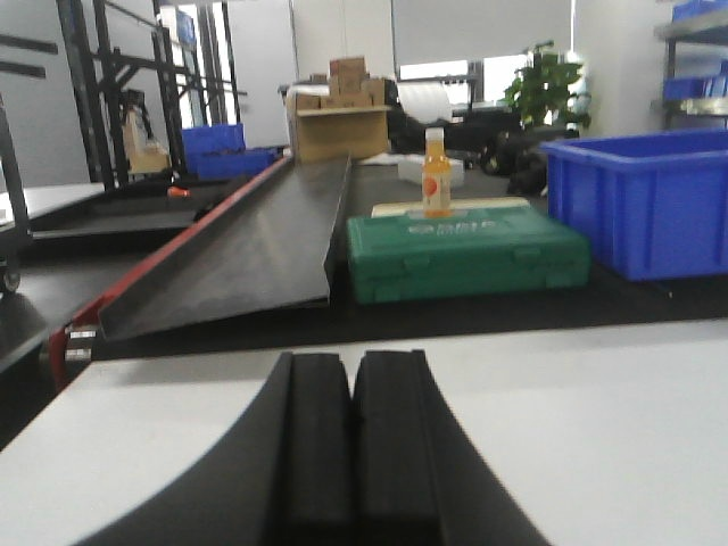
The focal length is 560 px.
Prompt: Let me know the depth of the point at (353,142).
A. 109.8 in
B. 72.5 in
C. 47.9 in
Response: A.

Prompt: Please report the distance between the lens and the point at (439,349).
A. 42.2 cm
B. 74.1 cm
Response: B.

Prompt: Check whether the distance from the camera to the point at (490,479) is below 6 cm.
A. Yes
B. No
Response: B.

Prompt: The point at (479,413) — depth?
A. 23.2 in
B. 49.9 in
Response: A.

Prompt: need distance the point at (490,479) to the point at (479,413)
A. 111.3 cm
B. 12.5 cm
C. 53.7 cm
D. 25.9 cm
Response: C.

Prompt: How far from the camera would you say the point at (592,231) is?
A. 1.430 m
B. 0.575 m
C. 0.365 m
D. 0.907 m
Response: D.

